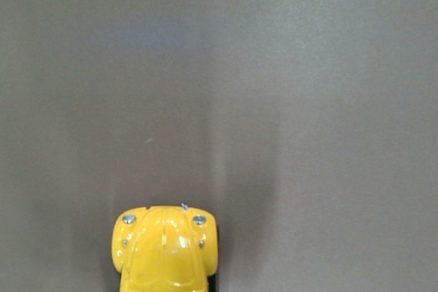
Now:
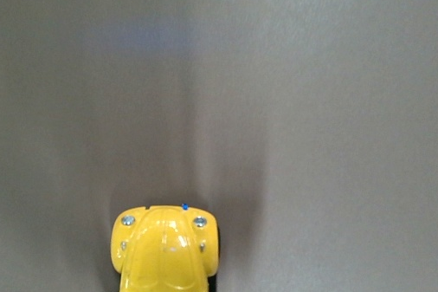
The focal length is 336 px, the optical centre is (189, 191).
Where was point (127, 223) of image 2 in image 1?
moved
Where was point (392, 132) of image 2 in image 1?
out of view
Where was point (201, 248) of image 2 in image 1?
moved
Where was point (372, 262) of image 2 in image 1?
out of view
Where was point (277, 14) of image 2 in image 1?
out of view
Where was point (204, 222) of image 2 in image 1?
moved
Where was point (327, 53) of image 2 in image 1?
out of view
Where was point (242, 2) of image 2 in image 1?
out of view
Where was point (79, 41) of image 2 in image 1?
out of view
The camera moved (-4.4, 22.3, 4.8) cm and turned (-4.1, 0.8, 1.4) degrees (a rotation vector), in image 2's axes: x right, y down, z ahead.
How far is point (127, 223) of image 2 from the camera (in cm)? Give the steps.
In image 1: it moved, so can't triangulate
Estimated depth ≈ 14.2 cm
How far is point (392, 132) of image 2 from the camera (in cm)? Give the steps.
In image 1: out of view, so can't triangulate
Estimated depth ≈ 14.1 cm
